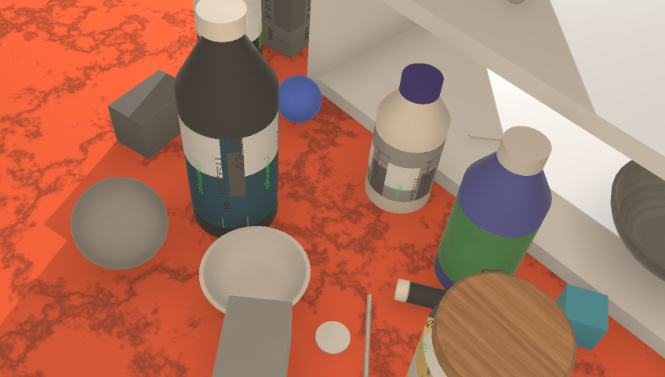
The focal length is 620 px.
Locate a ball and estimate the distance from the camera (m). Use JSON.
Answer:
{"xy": [119, 223], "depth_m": 0.414}

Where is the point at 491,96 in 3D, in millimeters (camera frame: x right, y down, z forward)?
(153, -89, 597)

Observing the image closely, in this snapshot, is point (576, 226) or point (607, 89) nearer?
point (607, 89)

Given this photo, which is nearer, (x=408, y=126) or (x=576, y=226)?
(x=408, y=126)

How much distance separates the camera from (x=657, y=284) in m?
0.467

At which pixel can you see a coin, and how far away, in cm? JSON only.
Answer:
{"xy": [332, 337], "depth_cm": 43.4}

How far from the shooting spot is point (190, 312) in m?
0.440

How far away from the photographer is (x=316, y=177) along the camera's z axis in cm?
53.3

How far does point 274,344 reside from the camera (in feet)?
1.207

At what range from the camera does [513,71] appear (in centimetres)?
41.9

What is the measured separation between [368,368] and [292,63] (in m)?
0.333

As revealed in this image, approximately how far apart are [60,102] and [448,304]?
437mm

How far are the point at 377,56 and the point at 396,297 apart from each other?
0.276 m

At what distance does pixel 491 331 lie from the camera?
0.916ft

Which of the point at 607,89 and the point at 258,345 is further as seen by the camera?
the point at 607,89

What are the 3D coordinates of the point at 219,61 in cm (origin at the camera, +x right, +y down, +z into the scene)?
(-6.9, -7.7, 37.5)

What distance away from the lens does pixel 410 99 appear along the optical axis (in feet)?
1.442

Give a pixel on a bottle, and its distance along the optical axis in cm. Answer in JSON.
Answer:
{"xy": [408, 141], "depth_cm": 45.1}

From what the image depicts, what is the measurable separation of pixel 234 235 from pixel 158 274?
6.3cm

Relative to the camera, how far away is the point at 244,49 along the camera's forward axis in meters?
0.380
